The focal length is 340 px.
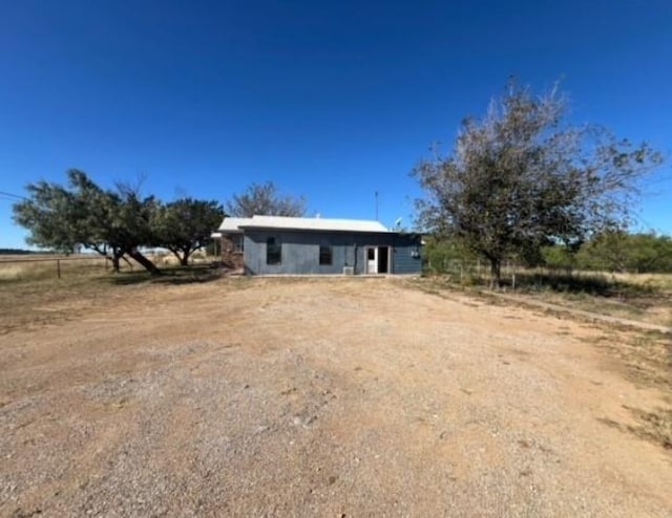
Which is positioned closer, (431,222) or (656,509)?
(656,509)

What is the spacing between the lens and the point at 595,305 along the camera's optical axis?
32.4ft

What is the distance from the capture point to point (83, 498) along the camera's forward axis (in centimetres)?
209

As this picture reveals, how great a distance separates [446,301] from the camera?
1074 cm

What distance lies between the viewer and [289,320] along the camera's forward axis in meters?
7.50

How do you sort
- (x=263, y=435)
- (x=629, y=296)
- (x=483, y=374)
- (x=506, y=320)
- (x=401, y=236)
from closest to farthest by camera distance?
(x=263, y=435) < (x=483, y=374) < (x=506, y=320) < (x=629, y=296) < (x=401, y=236)

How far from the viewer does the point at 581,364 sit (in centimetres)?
483

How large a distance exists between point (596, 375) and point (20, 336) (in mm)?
9148

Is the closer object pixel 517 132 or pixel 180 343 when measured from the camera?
pixel 180 343

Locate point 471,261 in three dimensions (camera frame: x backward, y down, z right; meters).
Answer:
(-17.92, 0.14, 7.09)

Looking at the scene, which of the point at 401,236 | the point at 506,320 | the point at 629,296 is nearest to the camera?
the point at 506,320

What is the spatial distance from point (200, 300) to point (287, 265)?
27.7ft

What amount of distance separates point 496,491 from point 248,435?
187 cm

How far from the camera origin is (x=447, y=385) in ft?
13.1

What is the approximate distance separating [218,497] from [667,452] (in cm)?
334

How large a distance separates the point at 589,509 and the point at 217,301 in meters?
9.49

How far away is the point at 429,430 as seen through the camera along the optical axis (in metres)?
2.98

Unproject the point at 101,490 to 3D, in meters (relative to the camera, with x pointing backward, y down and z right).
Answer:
(-2.17, 1.46, -1.48)

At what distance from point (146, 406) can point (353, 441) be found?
206 cm

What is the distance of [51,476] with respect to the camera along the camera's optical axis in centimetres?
228

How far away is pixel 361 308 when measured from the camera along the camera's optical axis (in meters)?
9.10

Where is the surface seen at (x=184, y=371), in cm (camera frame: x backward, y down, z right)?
(-430, 141, -190)

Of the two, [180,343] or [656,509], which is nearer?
[656,509]
